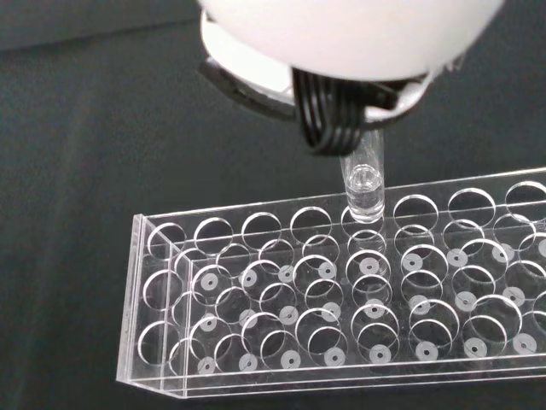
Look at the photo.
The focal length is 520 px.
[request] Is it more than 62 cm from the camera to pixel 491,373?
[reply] no
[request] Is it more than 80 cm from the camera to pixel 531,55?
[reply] no
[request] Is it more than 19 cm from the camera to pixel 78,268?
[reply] yes
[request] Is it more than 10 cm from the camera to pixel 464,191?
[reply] yes
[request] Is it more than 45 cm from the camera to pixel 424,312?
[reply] no
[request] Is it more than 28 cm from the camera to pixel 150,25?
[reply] yes
